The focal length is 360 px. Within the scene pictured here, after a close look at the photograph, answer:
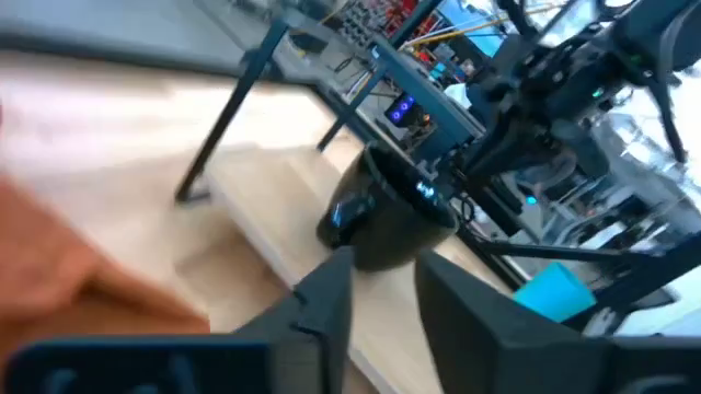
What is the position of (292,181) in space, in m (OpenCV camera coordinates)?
(-0.067, -0.021, 0.390)

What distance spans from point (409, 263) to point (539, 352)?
30.6cm

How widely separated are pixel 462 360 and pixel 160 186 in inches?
12.96

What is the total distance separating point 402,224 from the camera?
29.5 centimetres

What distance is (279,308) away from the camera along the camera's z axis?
0.067 meters

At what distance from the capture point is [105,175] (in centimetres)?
29.5

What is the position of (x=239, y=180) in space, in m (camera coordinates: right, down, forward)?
(-0.108, -0.019, 0.334)

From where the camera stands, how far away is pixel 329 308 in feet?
0.220

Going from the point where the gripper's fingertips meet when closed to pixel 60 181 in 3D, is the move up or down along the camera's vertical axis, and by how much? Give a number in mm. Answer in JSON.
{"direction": "up", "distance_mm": 34}

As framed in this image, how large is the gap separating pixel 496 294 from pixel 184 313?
206mm

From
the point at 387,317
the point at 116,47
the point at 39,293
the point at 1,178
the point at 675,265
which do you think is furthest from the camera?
the point at 675,265

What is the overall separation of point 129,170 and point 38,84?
114 millimetres

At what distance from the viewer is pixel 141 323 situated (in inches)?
8.01

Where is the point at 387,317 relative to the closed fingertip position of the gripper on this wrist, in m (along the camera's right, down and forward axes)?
(0.020, 0.085, 0.204)

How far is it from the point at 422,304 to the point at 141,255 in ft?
0.794

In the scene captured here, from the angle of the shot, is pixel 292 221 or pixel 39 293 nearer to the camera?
pixel 39 293

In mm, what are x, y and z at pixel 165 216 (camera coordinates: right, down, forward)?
(-162, 13, 305)

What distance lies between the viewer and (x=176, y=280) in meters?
0.262

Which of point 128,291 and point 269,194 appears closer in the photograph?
point 128,291

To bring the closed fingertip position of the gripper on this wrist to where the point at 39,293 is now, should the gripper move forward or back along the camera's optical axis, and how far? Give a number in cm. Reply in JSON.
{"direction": "forward", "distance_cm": 6.3}

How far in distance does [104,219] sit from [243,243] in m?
0.112

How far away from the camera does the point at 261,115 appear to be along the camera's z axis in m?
0.573

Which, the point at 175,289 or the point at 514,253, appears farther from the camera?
the point at 514,253

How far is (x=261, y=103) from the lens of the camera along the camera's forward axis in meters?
0.606

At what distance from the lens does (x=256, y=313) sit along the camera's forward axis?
11.01 inches

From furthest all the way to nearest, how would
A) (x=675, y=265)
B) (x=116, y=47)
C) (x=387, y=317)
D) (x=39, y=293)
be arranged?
1. (x=675, y=265)
2. (x=116, y=47)
3. (x=387, y=317)
4. (x=39, y=293)

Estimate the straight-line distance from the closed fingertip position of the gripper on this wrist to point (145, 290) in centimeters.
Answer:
17.6
